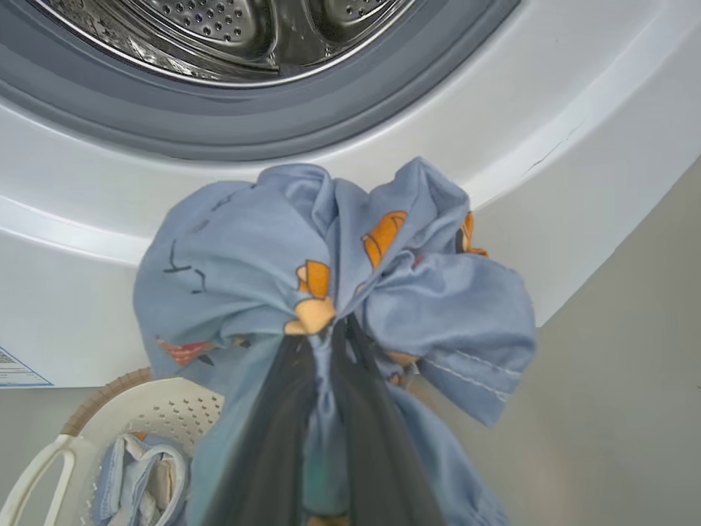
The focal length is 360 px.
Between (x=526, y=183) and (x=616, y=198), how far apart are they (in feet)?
0.22

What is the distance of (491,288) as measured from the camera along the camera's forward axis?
108 millimetres

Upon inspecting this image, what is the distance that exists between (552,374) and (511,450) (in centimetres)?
12.6

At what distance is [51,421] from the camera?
36.5cm

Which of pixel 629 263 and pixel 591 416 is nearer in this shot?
pixel 591 416

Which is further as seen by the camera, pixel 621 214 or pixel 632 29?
pixel 621 214

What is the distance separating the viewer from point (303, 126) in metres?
0.20

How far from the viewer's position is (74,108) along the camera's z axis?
0.18 meters

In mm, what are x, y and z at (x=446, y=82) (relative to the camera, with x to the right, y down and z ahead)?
(49, -92, 184)

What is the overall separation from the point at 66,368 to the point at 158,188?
253mm

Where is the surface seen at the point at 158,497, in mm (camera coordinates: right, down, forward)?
(-148, 181, 270)

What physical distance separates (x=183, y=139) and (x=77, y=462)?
25.0cm

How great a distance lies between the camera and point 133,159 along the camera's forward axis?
0.649ft

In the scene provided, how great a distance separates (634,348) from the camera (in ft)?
1.72

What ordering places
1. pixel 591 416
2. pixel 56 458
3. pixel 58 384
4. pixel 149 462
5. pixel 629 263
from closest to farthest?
pixel 56 458 → pixel 149 462 → pixel 58 384 → pixel 591 416 → pixel 629 263

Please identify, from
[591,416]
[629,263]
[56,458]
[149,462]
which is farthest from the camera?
[629,263]

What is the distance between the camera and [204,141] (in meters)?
0.20

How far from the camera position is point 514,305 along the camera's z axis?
0.346 ft

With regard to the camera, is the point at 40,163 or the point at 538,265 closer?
the point at 40,163

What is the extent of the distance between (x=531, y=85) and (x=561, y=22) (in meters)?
0.03

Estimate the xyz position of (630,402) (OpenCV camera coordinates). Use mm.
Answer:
(357, 178, 466)

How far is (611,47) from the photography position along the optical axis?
6.86 inches

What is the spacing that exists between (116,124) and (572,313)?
1.996 ft
